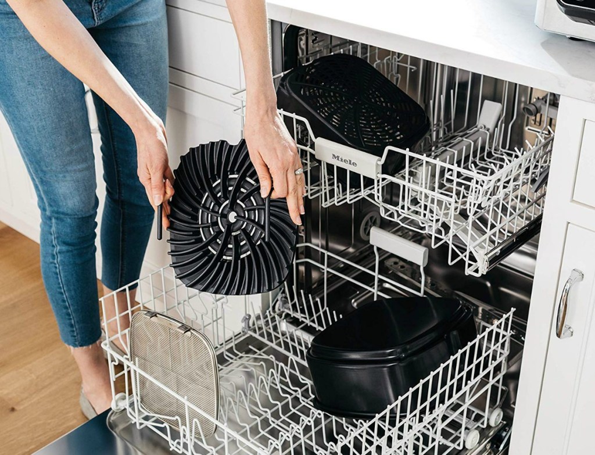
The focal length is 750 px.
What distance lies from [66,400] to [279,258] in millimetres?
847

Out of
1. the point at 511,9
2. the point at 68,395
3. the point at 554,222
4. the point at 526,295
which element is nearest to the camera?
the point at 554,222

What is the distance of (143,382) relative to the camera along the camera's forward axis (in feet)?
4.18

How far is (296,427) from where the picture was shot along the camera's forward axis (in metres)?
1.12

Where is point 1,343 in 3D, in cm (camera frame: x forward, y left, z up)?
(200, 79, -31)

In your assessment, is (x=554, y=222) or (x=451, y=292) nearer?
(x=554, y=222)

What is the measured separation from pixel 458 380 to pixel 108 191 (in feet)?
2.86

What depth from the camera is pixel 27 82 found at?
1.34 metres

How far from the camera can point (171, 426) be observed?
125 centimetres

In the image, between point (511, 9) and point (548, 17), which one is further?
point (511, 9)

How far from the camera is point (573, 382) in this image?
1115 mm

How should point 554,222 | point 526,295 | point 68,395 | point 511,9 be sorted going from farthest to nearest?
point 68,395 → point 526,295 → point 511,9 → point 554,222

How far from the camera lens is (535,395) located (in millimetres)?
1173

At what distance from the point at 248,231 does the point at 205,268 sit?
0.09m

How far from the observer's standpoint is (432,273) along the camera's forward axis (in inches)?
65.1

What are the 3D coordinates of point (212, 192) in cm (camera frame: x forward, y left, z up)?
(127, 14, 6)

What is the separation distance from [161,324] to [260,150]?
13.2 inches

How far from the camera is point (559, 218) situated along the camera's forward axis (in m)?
1.04

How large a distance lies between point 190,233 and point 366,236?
0.52 metres

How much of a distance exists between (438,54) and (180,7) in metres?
0.63

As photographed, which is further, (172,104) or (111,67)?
(172,104)

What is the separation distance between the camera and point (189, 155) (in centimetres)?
128

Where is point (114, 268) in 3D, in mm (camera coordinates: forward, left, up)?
(1719, 421, -95)
